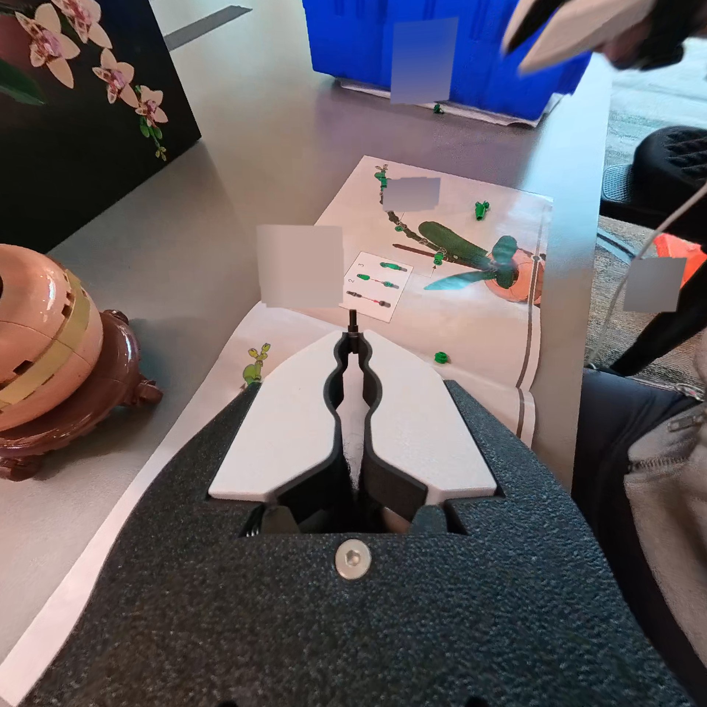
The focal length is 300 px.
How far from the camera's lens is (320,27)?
31.7 cm

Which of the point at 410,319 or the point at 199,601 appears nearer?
the point at 199,601

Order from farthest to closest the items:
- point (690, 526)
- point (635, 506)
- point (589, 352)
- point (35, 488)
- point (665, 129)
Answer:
1. point (589, 352)
2. point (665, 129)
3. point (635, 506)
4. point (690, 526)
5. point (35, 488)

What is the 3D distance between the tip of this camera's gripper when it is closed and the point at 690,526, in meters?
0.24

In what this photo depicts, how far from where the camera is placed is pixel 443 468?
0.07 m

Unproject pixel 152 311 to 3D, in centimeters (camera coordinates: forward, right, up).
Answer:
(19.7, -13.3, 2.8)

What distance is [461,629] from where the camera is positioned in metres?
0.04

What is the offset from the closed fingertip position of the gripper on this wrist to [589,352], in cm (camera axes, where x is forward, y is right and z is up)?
(82.9, 77.4, -0.5)

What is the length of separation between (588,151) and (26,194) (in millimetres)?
474

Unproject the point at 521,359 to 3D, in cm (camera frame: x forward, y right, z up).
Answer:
(17.9, 10.2, -0.3)

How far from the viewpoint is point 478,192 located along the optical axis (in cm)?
26.2

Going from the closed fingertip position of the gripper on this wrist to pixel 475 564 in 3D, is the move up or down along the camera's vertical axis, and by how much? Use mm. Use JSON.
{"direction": "down", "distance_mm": 44}

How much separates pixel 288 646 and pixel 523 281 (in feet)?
0.76

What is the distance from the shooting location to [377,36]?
0.30 m

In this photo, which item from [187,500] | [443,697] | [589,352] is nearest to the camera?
[443,697]

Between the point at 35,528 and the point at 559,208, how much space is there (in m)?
0.40

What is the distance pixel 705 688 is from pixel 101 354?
37.7 centimetres

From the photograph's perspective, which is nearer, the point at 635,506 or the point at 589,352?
the point at 635,506

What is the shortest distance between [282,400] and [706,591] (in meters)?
0.27

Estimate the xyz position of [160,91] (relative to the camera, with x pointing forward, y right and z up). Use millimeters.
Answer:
(249, -162, 220)

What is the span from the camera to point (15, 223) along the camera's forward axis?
0.655 ft

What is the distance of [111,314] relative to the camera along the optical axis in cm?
17.6

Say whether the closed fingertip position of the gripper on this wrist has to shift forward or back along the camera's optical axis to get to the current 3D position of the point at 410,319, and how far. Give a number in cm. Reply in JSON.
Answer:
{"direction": "forward", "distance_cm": 5.0}

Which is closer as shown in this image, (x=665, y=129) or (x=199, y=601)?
(x=199, y=601)

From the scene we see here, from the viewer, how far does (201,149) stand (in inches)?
11.53

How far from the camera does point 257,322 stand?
0.19 m

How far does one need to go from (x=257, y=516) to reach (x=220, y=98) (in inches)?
18.10
